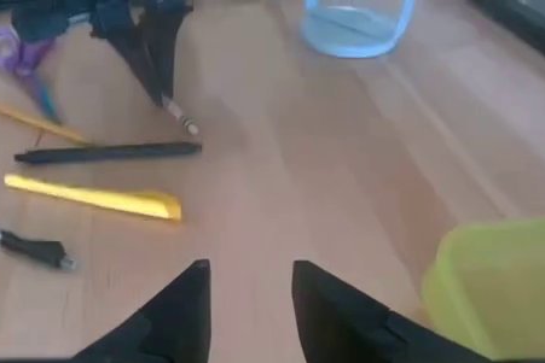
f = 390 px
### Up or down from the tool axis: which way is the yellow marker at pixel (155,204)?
down

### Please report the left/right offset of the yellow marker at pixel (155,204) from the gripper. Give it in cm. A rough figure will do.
5 cm left

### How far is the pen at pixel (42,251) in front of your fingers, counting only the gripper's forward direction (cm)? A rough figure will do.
roughly 12 cm

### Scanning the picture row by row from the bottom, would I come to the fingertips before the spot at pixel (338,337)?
no

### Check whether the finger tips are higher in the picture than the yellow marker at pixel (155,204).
no

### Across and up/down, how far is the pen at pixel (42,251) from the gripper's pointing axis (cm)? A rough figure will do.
12 cm left / 5 cm down

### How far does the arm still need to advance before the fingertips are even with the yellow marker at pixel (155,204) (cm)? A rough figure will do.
roughly 15 cm

